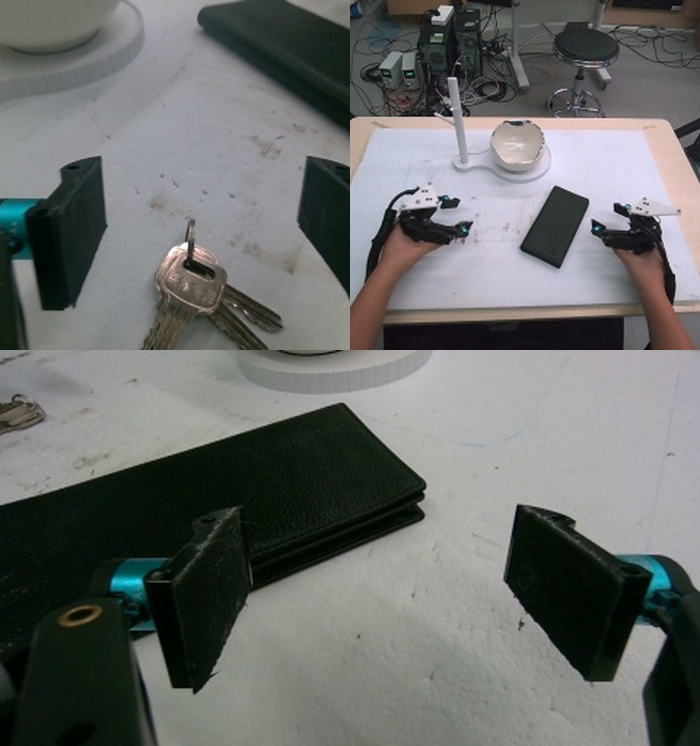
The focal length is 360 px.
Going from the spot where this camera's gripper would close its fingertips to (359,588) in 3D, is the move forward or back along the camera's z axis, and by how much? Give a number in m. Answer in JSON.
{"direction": "forward", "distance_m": 0.034}

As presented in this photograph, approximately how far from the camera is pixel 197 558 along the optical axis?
78mm

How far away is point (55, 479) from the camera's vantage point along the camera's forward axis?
0.692 ft

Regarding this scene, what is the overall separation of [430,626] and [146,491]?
5.50 inches

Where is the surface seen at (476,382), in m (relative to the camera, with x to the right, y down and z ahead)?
(0.091, -0.119, 0.257)

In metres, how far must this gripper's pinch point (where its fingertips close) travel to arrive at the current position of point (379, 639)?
0.03

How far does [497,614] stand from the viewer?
135 mm

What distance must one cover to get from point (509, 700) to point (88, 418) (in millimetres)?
315

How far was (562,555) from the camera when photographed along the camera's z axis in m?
0.08

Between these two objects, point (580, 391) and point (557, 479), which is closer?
point (557, 479)

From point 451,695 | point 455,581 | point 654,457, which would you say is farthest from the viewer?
point 654,457

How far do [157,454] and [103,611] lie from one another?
0.611ft

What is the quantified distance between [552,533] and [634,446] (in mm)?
165

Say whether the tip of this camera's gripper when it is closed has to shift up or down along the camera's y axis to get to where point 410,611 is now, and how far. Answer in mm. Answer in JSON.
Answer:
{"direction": "down", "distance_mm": 18}

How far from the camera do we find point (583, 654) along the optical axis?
77 millimetres

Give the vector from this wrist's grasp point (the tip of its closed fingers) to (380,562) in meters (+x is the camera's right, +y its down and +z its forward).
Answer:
(0.005, 0.000, 0.043)

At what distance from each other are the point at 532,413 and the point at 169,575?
234 millimetres

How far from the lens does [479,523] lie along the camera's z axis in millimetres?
166

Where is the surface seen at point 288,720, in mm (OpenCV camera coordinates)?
(-20, 56, 115)

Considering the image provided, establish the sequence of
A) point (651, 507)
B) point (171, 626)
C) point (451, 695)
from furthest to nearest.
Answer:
point (651, 507)
point (451, 695)
point (171, 626)

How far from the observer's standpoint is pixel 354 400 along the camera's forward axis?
25.1 cm

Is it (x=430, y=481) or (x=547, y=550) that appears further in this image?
(x=430, y=481)

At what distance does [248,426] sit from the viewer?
0.773ft

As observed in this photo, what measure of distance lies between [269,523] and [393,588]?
0.188 ft

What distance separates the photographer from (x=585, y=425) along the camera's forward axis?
0.21 metres

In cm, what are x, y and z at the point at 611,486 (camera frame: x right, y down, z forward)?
(13.1, -3.1, 17.7)
